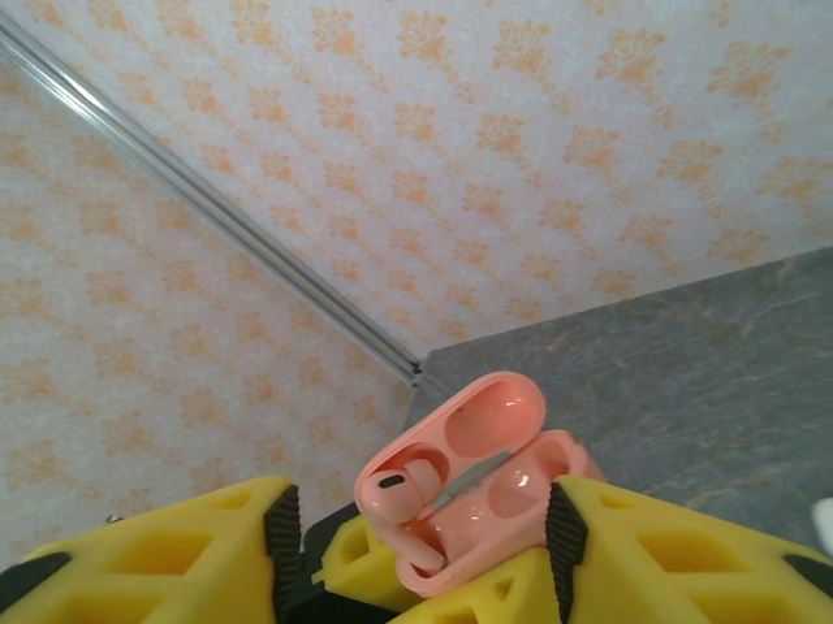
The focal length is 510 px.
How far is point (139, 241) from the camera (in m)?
0.696
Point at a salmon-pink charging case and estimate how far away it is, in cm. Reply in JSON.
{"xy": [490, 523], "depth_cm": 13.3}
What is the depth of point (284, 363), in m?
0.805
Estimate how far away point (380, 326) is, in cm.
91.5
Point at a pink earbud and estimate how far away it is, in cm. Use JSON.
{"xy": [395, 497], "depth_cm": 13.8}
